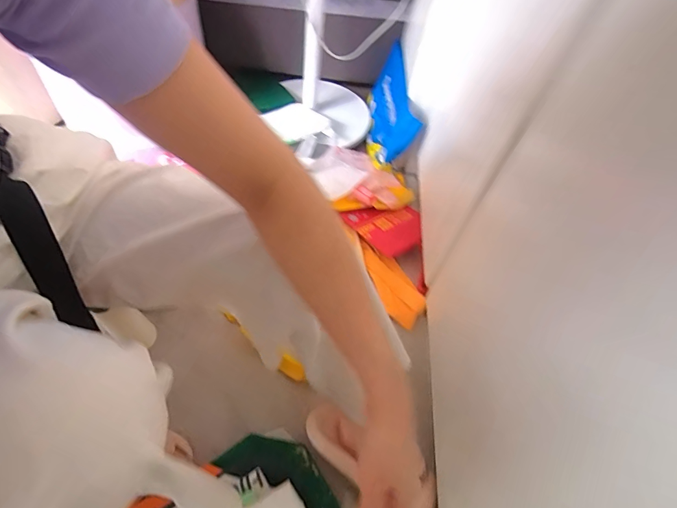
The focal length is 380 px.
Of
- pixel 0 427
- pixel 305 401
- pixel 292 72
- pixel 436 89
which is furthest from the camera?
pixel 436 89

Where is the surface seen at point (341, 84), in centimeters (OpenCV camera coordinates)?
(0.7, -52.8, 113.7)

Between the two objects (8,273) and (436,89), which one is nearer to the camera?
(8,273)

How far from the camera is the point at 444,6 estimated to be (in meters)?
1.046

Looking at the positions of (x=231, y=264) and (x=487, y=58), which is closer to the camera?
(x=231, y=264)

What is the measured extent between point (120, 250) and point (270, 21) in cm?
83.6

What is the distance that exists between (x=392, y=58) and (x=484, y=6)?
9.76 inches

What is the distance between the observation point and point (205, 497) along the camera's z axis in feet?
1.403

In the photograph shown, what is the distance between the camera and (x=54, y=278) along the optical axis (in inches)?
14.10

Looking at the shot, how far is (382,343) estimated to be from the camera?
0.307 meters

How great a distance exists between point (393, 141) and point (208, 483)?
73.6cm

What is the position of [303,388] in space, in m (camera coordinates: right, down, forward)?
(-0.061, 0.227, 0.653)

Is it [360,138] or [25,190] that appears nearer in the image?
[25,190]

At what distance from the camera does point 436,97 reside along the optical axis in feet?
4.461

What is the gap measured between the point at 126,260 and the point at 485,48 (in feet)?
3.558

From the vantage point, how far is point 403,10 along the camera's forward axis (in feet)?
3.102

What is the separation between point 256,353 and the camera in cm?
67.3

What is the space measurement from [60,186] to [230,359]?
400 millimetres

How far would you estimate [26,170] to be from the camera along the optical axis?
0.352 metres

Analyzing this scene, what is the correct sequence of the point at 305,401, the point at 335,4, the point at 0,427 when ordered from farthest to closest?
the point at 335,4
the point at 305,401
the point at 0,427

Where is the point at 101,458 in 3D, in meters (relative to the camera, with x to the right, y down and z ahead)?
(-0.122, 0.105, 0.193)

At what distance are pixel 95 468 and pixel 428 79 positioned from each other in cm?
142.2

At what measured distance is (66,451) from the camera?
0.603 feet
